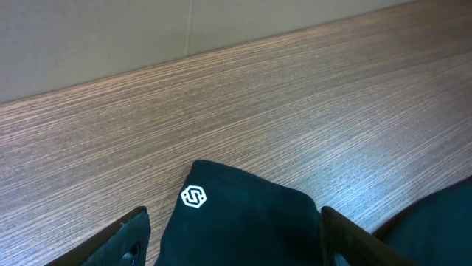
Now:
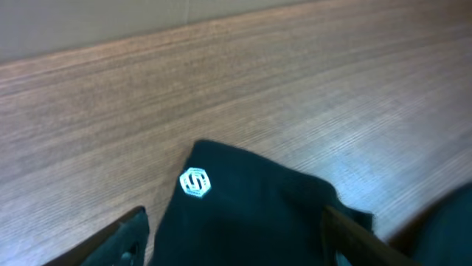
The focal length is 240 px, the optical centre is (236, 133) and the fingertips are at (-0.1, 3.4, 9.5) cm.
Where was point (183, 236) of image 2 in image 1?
[183, 240]
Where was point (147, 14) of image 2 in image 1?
[153, 51]
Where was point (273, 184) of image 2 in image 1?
[261, 196]
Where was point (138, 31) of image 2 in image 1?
[144, 65]
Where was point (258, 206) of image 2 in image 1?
[247, 215]
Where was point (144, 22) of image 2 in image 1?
[151, 58]
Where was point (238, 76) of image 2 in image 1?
[231, 102]
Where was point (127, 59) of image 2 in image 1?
[136, 90]
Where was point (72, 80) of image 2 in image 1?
[90, 109]
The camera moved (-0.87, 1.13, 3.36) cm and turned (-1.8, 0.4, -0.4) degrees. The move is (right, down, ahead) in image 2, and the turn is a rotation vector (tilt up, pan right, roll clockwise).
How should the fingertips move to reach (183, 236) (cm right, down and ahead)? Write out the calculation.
In image 1: (183, 240)
Lens distortion: small
Without the rotation = (183, 240) rotated by (1.8, -0.4, 0.4) degrees = (181, 231)
Disparity in y = 231 − 236 = -5 px, too small to triangulate
Estimated depth ≈ 15.0 cm
Right of the camera = (x − centre x) × depth ÷ focal length = (183 − 236) × 15.0 ÷ 240 = -3.3 cm
Down from the camera = (y − centre y) × depth ÷ focal length = (236 − 133) × 15.0 ÷ 240 = 6.4 cm
From the fingertips = (right, down, depth) − fingertips = (-3.3, 6.4, 15.0) − (-0.1, 3.4, 9.5) = (-3.2, 3.0, 5.5) cm
Between the fingers? no
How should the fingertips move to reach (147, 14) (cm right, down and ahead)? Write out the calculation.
In image 1: (153, 51)
Lens distortion: small
Without the rotation = (153, 51) rotated by (1.8, -0.4, 0.4) degrees = (151, 42)
Disparity in y = 42 − 14 = 28 px
Pixels from centre = 42 − 133 = -91 px
Depth = (focal length × move down − pixels from centre × move ahead) ÷ disparity = (240 × 1.13 − (-91) × 3.36) ÷ 28 = (271.2 − (-305.76)) ÷ 28 = 576.96 ÷ 28 = 20.6 cm
Right of the camera ≈ -7.8 cm
Down from the camera ≈ -10.3 cm
From the fingertips = (right, down, depth) − fingertips = (-7.8, -10.3, 20.6) − (-0.1, 3.4, 9.5) = (-7.7, -13.7, 11.1) cm
Between the fingers? no
